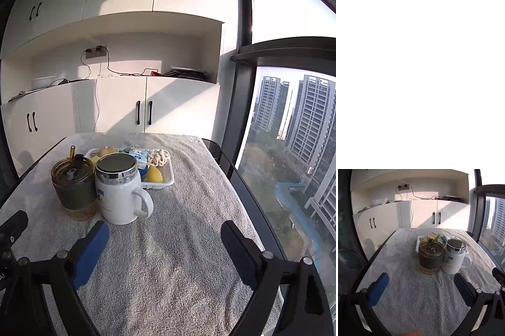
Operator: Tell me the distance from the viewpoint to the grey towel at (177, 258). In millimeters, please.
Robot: 241 mm.
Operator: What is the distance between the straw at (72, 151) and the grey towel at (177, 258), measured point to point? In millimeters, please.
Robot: 258 mm.
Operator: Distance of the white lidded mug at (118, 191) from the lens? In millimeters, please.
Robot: 254 mm.
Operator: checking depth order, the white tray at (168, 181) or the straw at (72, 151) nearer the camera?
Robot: The straw.
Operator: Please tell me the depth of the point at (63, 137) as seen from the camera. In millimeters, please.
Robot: 825 mm.
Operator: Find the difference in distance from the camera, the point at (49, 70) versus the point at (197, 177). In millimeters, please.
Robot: 415 mm.
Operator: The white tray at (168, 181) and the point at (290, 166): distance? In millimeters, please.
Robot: 636 mm.
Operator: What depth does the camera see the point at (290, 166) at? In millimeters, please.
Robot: 609 mm.
